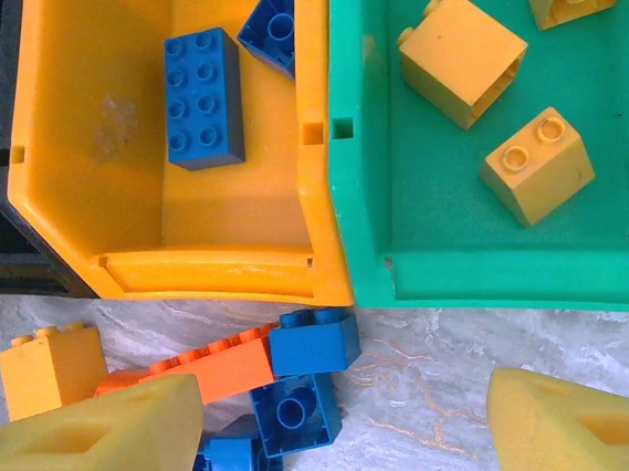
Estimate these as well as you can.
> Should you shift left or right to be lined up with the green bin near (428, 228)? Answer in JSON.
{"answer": "right"}
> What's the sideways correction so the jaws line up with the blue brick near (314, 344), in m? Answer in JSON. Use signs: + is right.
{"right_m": -0.01}
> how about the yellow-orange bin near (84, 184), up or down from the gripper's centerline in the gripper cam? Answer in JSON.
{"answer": "up"}
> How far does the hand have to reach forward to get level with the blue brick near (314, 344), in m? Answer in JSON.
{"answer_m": 0.07}
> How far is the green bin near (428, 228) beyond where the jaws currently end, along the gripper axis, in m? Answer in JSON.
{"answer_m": 0.11}
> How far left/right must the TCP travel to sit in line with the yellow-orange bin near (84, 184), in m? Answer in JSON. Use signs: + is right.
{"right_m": -0.11}
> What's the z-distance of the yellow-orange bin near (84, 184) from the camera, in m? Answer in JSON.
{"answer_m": 0.18}
